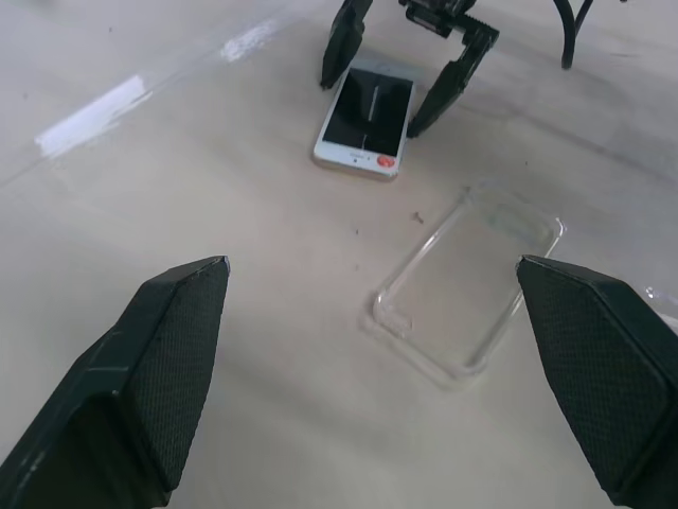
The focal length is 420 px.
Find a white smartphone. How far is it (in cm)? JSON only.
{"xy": [363, 133], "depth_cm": 27.7}
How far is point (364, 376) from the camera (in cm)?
18.8
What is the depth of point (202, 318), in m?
0.084
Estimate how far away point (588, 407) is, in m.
0.073
